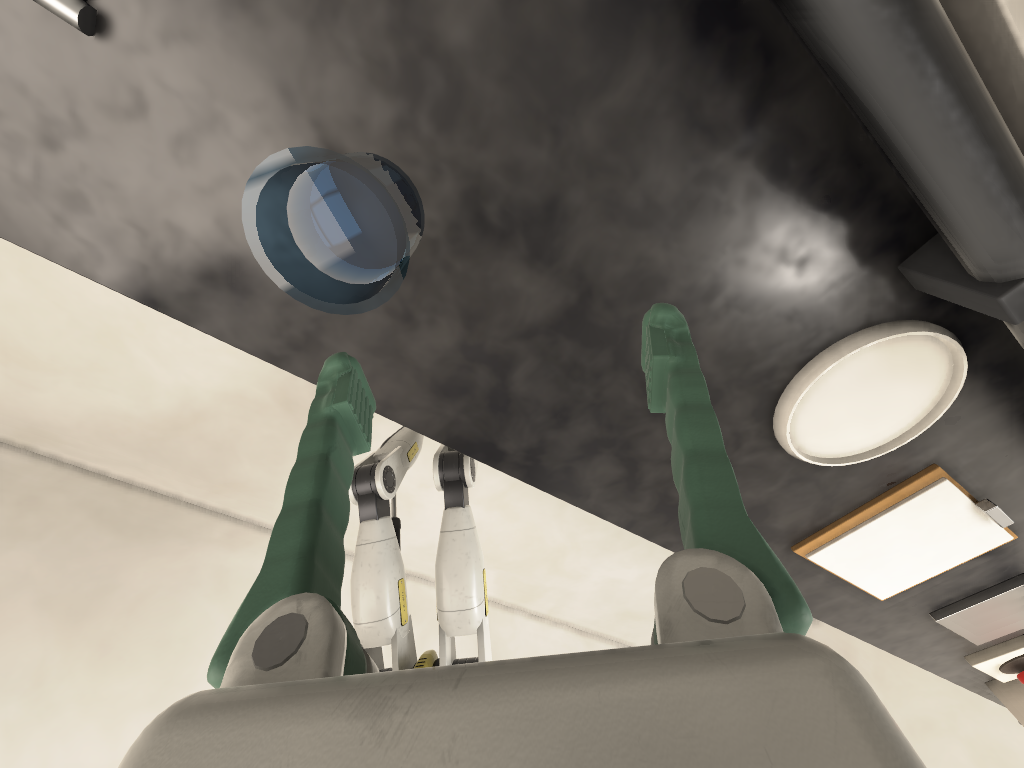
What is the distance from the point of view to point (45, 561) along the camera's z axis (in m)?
1.288

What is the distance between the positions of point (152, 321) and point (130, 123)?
1.301 metres

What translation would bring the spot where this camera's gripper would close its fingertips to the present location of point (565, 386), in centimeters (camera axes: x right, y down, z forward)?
(5.8, 1.4, 20.8)

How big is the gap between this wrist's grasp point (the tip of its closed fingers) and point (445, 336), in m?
0.184

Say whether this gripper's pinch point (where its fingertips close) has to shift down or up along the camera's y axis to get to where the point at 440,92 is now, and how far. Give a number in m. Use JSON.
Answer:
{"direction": "up", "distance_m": 0.181}

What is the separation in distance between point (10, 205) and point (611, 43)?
438 mm

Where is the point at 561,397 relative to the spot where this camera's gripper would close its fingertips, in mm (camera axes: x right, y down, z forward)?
(55, 25, 215)

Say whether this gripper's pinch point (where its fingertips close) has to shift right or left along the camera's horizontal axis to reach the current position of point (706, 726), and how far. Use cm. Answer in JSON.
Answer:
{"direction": "right", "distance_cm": 2.7}

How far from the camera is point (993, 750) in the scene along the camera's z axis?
5.699 feet

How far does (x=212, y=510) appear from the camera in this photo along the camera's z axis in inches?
66.54

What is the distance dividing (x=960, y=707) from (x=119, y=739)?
11.356ft

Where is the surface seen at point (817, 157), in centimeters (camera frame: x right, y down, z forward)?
(22.6, -16.7, 28.2)

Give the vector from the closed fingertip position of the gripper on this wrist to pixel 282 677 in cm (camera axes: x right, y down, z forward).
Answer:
(-3.3, 6.0, -11.3)

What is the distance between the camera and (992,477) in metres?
0.486

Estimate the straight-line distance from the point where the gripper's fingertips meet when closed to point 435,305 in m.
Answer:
0.177

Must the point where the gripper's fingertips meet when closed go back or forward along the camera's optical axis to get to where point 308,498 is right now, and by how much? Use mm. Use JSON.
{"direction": "back", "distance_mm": 73}

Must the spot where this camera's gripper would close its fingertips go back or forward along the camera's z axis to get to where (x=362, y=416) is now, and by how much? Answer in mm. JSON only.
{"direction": "back", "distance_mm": 23}

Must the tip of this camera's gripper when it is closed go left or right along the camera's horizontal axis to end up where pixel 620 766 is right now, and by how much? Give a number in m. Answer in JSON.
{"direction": "right", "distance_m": 0.016}

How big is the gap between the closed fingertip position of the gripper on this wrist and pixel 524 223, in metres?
0.168

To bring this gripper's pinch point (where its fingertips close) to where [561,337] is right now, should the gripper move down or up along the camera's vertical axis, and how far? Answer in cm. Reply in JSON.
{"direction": "up", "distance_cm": 3.2}
